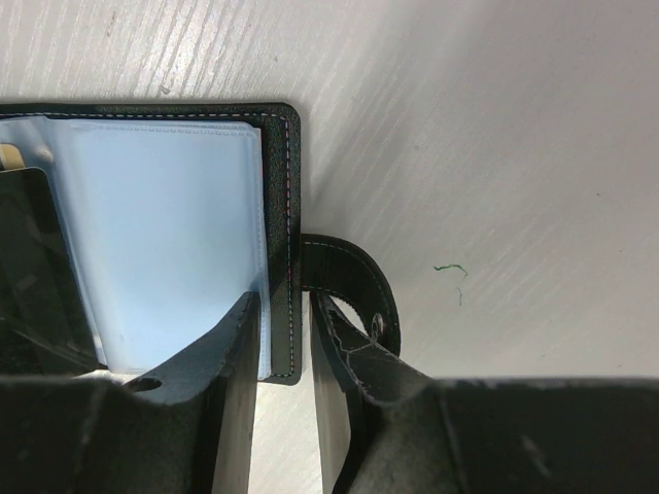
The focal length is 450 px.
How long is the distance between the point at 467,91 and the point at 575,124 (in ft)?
0.100

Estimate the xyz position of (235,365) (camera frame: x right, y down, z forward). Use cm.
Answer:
(-1.8, 2.3, 8.3)

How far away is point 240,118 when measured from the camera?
124 millimetres

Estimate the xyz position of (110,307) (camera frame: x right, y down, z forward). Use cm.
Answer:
(-7.6, 2.1, 14.9)

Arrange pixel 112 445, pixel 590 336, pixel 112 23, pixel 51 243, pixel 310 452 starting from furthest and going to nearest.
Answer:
pixel 310 452 → pixel 590 336 → pixel 51 243 → pixel 112 23 → pixel 112 445

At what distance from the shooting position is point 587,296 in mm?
151

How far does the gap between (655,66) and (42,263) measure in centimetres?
18.1

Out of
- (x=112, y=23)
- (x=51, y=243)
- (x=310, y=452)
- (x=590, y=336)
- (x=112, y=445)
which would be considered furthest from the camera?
(x=310, y=452)

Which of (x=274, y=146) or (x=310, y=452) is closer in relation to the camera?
(x=274, y=146)

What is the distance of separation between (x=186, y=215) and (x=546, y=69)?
0.107 metres

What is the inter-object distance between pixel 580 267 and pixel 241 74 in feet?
0.386

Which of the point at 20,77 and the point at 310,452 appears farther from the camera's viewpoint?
the point at 310,452

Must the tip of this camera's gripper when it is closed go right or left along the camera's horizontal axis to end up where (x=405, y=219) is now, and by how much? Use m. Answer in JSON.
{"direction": "right", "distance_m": 0.038}

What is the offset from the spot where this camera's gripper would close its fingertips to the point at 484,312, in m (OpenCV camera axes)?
(0.067, 0.005, 0.006)

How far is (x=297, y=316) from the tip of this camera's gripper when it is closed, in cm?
0.9

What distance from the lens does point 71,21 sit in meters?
0.114

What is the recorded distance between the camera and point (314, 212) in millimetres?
139

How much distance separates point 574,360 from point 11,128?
196 millimetres

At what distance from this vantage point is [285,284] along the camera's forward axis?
5.74 inches

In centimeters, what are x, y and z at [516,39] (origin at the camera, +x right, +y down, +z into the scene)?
(4.6, -5.2, 11.6)

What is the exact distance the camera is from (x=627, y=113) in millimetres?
124

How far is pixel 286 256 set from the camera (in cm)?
14.2

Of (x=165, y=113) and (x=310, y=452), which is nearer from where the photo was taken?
(x=165, y=113)

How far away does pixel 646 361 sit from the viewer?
0.162 m

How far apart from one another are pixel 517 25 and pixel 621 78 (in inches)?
1.21

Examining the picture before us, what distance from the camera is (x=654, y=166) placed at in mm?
130

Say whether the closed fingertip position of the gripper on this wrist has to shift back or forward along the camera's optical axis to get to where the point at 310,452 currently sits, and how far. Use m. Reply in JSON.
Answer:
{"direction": "forward", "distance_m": 0.043}
